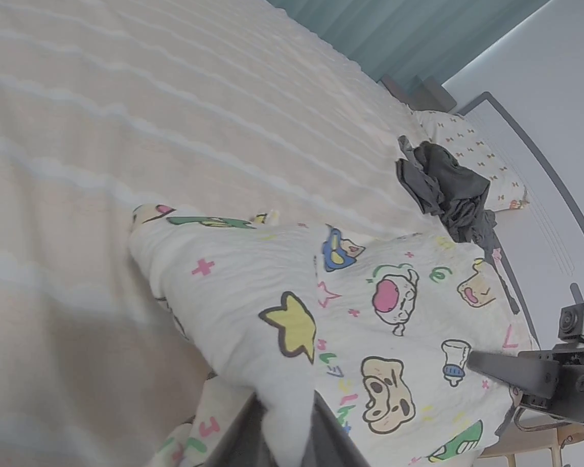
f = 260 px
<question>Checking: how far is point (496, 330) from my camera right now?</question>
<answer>0.159 m</answer>
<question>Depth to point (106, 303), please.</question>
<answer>0.123 m</answer>
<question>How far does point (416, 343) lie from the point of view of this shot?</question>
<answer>0.149 m</answer>
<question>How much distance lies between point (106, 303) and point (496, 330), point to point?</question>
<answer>0.258 m</answer>
